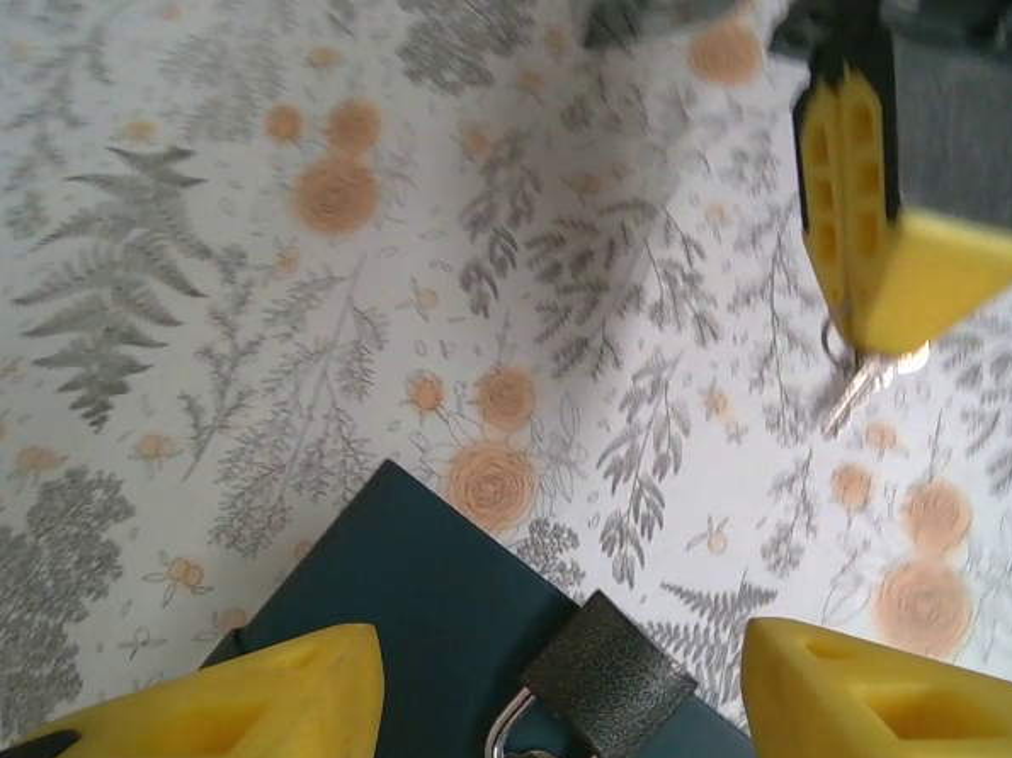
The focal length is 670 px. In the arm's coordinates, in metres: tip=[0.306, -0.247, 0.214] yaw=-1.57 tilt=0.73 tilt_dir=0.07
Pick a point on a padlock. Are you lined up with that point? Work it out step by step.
Padlock: at (608, 684)
Spot straight below the gripper: (580, 630)
Error right in the image ≈ 0.007 m
Error up in the image ≈ -0.012 m
Image right, in the arm's axes = (cos(yaw), sin(yaw)) = (cos(-1.57), sin(-1.57)) = (0.001, -1.000)
Image up, in the arm's axes = (-sin(yaw), cos(yaw)) = (1.000, 0.001)
Move = error right × image right + error up × image up = 0.007 × (0.001, -1.000) + (-0.012) × (1.000, 0.001) = (-0.012, -0.007) m
New position = tip + move = (0.306, -0.247) + (-0.012, -0.007) = (0.294, -0.254) m
Distance to move = √((-0.012)² + (-0.007)²) = 0.014 m
Lined up (within 0.02 m)? 0.014 < 0.02, so yes
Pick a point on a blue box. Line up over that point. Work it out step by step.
Blue box: at (427, 621)
Spot straight below the gripper: (580, 630)
Error right in the image ≈ -0.039 m
Error up in the image ≈ 0.002 m
Image right, in the arm's axes = (cos(yaw), sin(yaw)) = (cos(-1.57), sin(-1.57)) = (0.001, -1.000)
Image up, in the arm's axes = (-sin(yaw), cos(yaw)) = (1.000, 0.001)
Move = error right × image right + error up × image up = -0.039 × (0.001, -1.000) + 0.002 × (1.000, 0.001) = (0.002, 0.039) m
New position = tip + move = (0.306, -0.247) + (0.002, 0.039) = (0.308, -0.208) m
Distance to move = √(0.002² + 0.039²) = 0.039 m
Lined up before the move (within 0.02 m)? 0.039 ≥ 0.02, so no
